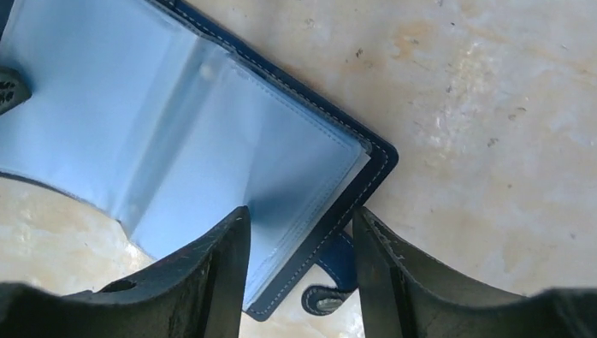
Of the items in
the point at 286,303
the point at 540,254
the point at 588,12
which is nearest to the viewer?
the point at 588,12

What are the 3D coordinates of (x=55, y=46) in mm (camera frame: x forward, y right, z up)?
(149, -97, 49)

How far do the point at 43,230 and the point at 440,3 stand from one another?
20.7cm

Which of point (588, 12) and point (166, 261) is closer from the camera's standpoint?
point (166, 261)

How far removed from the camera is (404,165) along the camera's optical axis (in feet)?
0.480

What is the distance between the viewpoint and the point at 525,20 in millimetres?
120

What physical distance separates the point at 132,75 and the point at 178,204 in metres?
0.056

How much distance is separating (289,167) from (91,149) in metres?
0.089

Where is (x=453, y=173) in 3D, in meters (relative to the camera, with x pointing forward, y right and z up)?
(0.144, 0.062, -0.002)

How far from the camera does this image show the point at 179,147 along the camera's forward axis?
0.153m

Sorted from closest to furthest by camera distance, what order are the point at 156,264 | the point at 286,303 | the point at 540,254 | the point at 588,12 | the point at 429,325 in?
the point at 429,325 → the point at 156,264 → the point at 588,12 → the point at 540,254 → the point at 286,303

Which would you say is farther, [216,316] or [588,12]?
[588,12]

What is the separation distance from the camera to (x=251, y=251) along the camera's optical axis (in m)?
0.161

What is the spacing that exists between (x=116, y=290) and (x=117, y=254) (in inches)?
5.23

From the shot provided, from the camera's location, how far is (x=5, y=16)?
0.482 feet

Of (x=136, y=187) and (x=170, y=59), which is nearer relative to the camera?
(x=170, y=59)

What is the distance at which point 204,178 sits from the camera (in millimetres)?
156

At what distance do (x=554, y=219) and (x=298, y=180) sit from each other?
0.105m

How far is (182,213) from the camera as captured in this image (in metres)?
0.165

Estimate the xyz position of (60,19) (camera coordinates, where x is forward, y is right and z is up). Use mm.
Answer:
(144, -92, 58)

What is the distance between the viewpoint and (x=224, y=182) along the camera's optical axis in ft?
0.507

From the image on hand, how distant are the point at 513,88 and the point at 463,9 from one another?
3.4cm

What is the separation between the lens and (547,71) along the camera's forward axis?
0.409 ft
